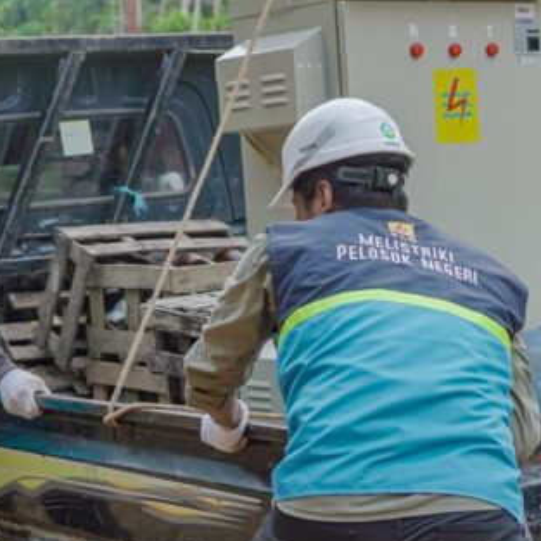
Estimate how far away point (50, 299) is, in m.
4.96
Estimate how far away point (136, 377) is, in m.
4.62
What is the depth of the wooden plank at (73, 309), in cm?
481.6
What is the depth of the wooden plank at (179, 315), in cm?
431.2
